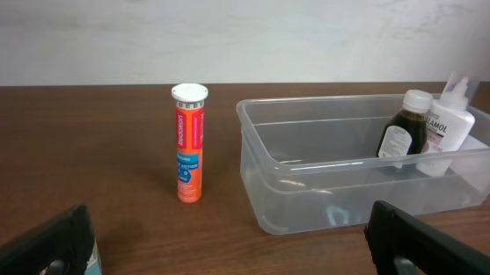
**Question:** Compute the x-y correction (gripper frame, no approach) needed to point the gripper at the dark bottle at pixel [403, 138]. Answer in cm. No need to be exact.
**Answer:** The alignment correction needed for the dark bottle at pixel [403, 138] in the gripper's frame is 22 cm right and 11 cm down.

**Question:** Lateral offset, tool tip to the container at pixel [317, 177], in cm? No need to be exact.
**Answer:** From here, 8 cm right.

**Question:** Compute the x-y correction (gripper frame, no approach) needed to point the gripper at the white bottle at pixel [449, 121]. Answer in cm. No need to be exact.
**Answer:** In the gripper frame, pointing the fingers straight at the white bottle at pixel [449, 121] calls for a shift of 28 cm right and 9 cm down.

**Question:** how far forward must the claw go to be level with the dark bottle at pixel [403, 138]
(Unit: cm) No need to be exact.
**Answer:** The dark bottle at pixel [403, 138] is 25 cm ahead.

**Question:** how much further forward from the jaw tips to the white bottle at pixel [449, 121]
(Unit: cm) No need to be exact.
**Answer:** Looks like 25 cm.

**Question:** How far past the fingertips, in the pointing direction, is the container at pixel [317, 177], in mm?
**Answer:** Roughly 137 mm.

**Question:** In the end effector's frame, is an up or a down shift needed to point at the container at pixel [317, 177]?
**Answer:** In the gripper frame, pointing straight at the container at pixel [317, 177] requires the gripper to move down.

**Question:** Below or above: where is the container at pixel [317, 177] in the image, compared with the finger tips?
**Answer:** In the image, the container at pixel [317, 177] is above the finger tips.

